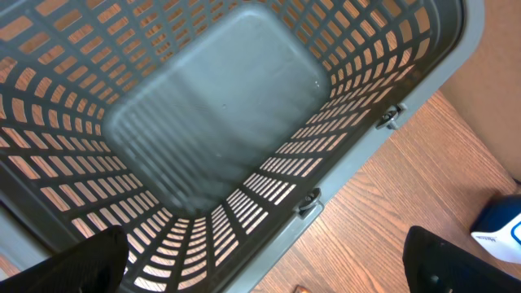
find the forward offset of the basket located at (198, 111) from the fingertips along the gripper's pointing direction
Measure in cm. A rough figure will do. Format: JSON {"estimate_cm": 36}
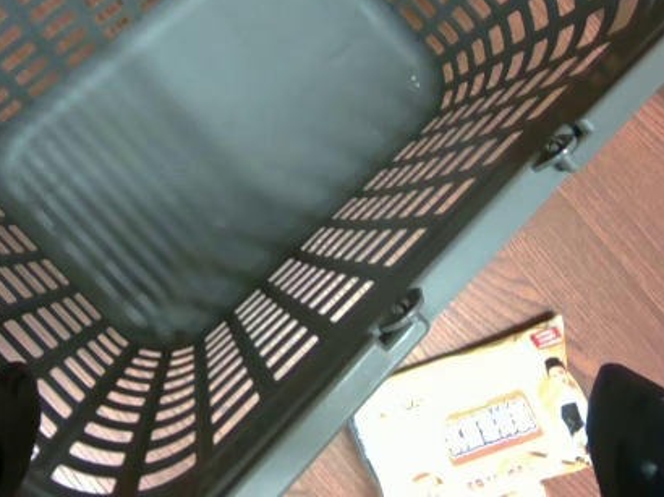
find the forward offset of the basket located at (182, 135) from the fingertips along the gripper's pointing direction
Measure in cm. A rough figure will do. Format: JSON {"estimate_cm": 36}
